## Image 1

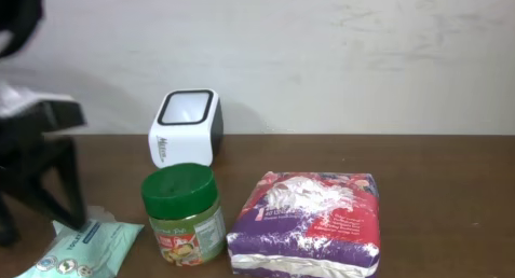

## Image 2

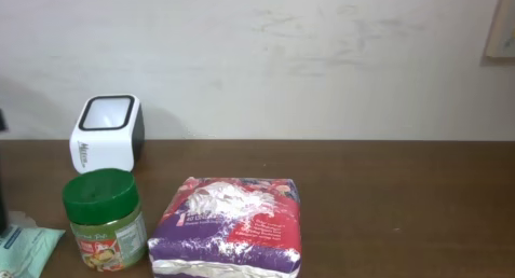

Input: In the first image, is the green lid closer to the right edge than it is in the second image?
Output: yes
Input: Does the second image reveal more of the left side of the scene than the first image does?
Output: no
